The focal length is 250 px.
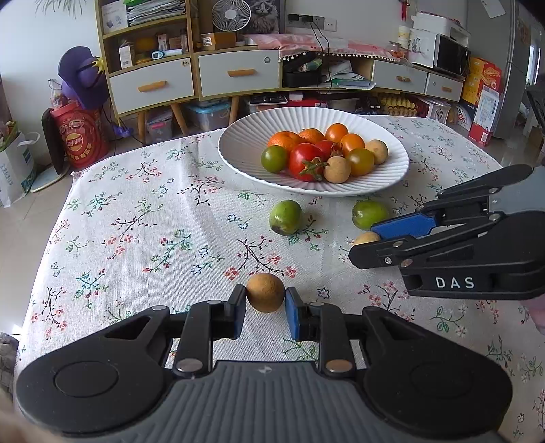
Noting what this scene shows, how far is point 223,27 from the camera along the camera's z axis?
2.831 ft

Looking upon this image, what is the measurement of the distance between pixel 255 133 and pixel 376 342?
0.28 m

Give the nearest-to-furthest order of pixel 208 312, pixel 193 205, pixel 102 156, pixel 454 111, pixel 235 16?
pixel 208 312 < pixel 193 205 < pixel 235 16 < pixel 102 156 < pixel 454 111

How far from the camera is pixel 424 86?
1182mm

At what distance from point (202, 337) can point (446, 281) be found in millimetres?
101

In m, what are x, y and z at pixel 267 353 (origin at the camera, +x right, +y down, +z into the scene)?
(0.001, 0.075, 0.148)

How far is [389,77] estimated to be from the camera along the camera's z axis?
1.10 m

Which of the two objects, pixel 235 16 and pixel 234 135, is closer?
pixel 234 135

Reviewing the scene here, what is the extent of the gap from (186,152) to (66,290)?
0.751 feet

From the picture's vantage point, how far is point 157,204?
0.25 metres

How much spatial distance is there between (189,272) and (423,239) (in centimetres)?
16.5

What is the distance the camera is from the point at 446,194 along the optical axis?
15.3cm

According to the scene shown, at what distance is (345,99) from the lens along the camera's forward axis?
1187 millimetres

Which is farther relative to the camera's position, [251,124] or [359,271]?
[251,124]

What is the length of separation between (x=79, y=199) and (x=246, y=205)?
0.758ft

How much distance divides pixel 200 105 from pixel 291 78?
0.44 m

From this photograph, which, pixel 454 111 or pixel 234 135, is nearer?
pixel 234 135

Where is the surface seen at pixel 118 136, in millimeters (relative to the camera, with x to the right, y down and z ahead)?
(-771, -510, 1106)

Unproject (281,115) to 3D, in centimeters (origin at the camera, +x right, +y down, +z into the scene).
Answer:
(2.2, -16.2, 32.3)

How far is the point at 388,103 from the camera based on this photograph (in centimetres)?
125.7

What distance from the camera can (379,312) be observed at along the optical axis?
91mm

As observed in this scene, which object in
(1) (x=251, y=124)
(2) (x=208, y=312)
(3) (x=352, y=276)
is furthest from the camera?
(1) (x=251, y=124)

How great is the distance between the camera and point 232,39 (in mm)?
880
